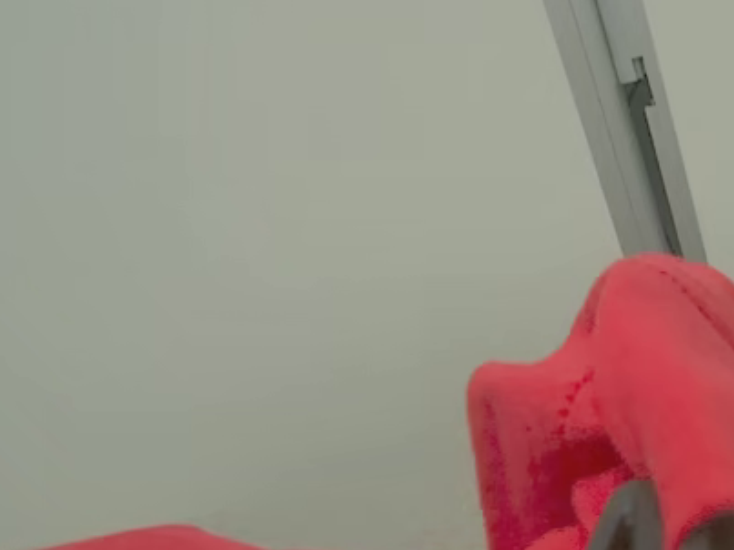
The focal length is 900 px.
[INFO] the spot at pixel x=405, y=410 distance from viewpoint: 84.3 centimeters
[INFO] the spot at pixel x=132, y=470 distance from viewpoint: 100.2 centimeters
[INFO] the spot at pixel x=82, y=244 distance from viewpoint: 90.8 centimeters
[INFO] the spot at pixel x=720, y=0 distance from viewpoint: 60.6 centimeters
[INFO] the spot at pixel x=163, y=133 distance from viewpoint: 83.2 centimeters
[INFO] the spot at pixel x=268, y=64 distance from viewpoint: 77.0 centimeters
